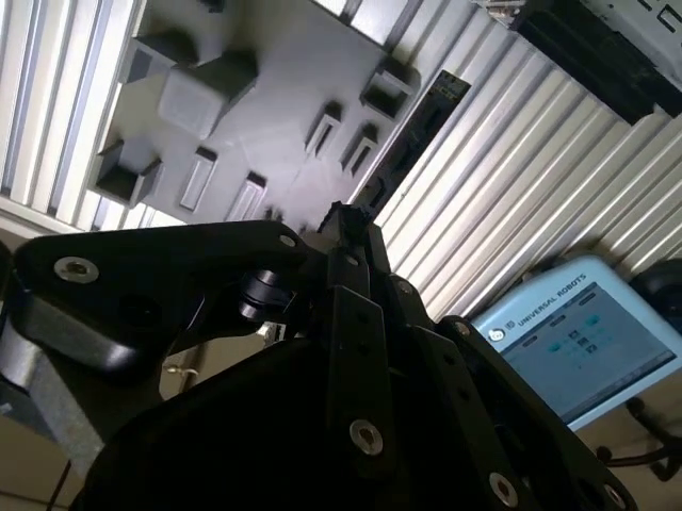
camera range to the spot at column 344, row 327: 8.6 cm.
depth reading for the spot at column 42, row 94: 34.0 cm.
distance camera to the spot at column 71, row 335: 6.4 cm.
distance from the spot at column 522, row 45 to the spot at column 71, row 335: 36.6 cm.
the spot at column 212, row 207 or the spot at column 522, row 45 farther away: The spot at column 212, row 207.
